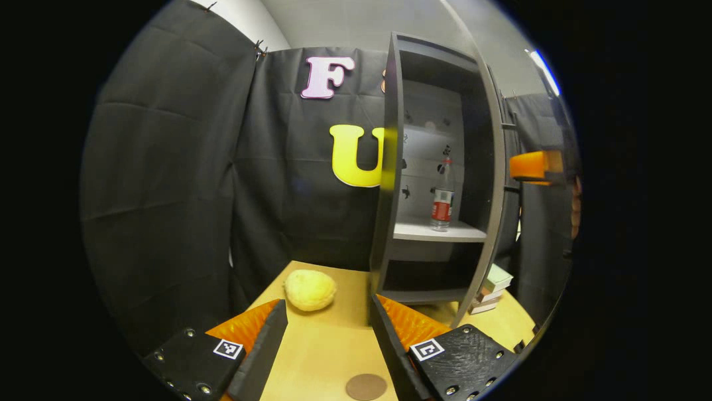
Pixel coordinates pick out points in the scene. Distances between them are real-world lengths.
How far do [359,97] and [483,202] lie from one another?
2.510ft

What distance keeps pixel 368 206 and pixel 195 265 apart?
2.886 ft

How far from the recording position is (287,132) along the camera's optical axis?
3.053 ft

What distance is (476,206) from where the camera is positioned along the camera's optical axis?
25.70 inches

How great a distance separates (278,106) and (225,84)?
1.050ft

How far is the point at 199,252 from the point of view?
0.763 metres

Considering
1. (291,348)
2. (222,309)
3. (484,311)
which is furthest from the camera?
(222,309)

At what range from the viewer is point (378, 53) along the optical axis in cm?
90.9

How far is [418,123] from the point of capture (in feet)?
2.436

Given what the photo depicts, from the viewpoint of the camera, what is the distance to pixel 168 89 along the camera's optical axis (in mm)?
438

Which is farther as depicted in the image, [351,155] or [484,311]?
[351,155]

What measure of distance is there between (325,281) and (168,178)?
0.730 m

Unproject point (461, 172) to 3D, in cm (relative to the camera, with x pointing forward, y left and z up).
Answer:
(75.4, -42.0, 12.3)

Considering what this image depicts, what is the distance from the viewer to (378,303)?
0.467ft

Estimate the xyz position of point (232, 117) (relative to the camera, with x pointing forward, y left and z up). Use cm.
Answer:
(85.8, 61.3, 48.5)

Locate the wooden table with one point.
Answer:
(315,361)

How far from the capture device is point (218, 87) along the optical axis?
0.704m

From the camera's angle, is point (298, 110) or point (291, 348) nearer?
point (291, 348)
